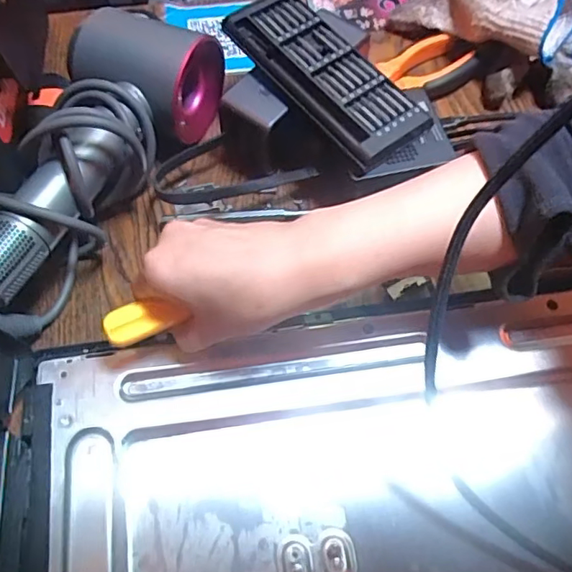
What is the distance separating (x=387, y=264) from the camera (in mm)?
257

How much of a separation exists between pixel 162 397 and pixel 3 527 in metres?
0.11

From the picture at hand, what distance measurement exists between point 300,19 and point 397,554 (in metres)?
0.35

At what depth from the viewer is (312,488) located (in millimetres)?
299

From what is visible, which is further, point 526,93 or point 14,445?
point 526,93

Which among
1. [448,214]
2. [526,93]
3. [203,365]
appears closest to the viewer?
[448,214]

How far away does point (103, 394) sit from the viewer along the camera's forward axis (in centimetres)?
31.7

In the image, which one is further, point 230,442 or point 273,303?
point 230,442

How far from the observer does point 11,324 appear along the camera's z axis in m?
0.32

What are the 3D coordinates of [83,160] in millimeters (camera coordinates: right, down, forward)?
(-132, -82, 344)

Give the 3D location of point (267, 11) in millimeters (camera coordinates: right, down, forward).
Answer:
(-14, -200, 392)

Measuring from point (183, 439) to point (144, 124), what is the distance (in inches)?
8.58

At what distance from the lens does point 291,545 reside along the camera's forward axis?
0.938 ft

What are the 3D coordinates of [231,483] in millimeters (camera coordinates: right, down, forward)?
(-31, 111, 299)

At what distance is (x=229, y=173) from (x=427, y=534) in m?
0.28

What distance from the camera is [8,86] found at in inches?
14.25

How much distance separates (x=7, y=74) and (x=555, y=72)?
16.02 inches

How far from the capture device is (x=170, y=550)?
0.922 feet

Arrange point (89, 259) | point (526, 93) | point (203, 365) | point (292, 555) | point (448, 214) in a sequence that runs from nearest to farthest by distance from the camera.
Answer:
point (448, 214)
point (292, 555)
point (203, 365)
point (89, 259)
point (526, 93)

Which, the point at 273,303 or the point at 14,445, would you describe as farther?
the point at 14,445

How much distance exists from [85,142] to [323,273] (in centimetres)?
19.4

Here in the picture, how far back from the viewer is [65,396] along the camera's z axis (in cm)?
31.6

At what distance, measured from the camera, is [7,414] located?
0.32 metres
